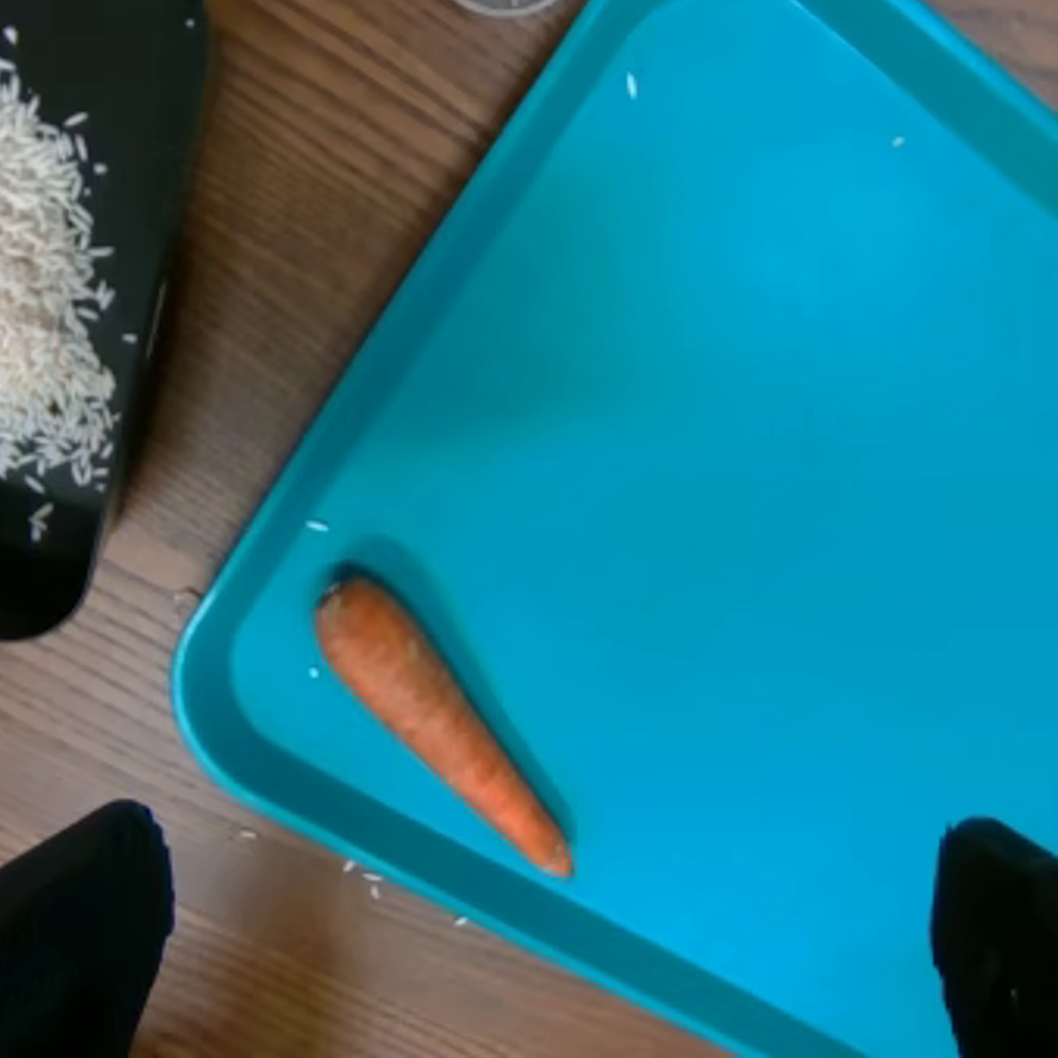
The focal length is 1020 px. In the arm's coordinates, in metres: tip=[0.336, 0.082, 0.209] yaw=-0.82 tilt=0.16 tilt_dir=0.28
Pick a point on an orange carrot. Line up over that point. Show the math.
Orange carrot: pixel (382, 656)
Where the gripper would land: (502, 387)
Error right in the picture ~ -0.036 m
Error up in the picture ~ -0.073 m
Picture right, in the arm's axes = (cos(yaw), sin(yaw)) = (cos(-0.82), sin(-0.82)) = (0.682, -0.731)
Picture up, in the arm's axes = (-sin(yaw), cos(yaw)) = (0.731, 0.682)
Move = error right * picture right + error up * picture up = -0.036 * (0.682, -0.731) + (-0.073) * (0.731, 0.682) = (-0.078, -0.023) m
Target = tip + move = (0.336, 0.082) + (-0.078, -0.023) = (0.258, 0.059) m
Length of the move = sqrt((-0.078)**2 + (-0.023)**2) = 0.081 m
Lined up before the move (within 0.02 m)? 0.081 >= 0.02, so no
